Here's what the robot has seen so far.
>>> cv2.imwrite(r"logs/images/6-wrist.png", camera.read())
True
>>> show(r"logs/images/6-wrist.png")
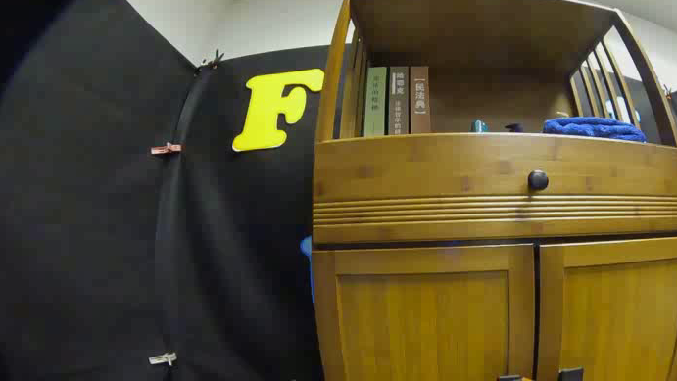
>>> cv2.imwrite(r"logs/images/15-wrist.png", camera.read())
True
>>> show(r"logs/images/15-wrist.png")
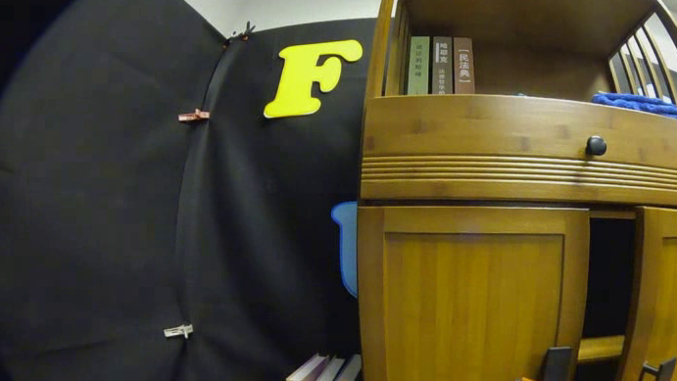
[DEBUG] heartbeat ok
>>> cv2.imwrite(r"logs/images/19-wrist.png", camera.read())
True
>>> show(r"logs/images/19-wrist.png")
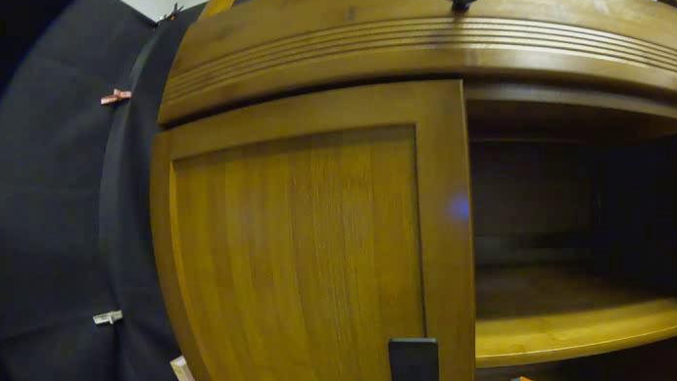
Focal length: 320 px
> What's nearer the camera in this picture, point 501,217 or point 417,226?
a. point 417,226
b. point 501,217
a. point 417,226
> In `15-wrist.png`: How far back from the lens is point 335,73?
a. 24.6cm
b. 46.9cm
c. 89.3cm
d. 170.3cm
c. 89.3cm
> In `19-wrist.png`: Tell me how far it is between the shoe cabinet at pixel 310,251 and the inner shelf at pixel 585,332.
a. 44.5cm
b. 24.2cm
b. 24.2cm
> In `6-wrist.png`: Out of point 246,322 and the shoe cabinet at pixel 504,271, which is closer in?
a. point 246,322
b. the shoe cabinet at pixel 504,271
b. the shoe cabinet at pixel 504,271
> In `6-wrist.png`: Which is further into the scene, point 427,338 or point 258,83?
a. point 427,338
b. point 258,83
b. point 258,83
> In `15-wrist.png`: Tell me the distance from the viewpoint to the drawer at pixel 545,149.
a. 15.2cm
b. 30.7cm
b. 30.7cm
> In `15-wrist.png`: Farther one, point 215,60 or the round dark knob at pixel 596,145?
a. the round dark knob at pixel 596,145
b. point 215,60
b. point 215,60
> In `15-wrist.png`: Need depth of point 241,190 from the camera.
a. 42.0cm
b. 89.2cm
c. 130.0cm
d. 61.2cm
b. 89.2cm
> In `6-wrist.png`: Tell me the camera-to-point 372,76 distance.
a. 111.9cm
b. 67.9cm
b. 67.9cm
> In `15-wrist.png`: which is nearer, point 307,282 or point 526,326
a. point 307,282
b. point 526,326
b. point 526,326
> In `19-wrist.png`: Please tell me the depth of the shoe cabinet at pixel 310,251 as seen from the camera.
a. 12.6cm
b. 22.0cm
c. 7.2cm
b. 22.0cm
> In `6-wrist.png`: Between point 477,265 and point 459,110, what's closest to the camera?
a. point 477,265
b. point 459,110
a. point 477,265
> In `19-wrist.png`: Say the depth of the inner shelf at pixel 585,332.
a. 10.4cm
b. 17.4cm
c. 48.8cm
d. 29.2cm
b. 17.4cm
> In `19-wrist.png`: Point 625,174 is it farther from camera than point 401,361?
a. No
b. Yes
b. Yes
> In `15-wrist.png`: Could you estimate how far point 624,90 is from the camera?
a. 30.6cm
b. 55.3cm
b. 55.3cm
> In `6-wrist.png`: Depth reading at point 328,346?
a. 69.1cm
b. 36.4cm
b. 36.4cm
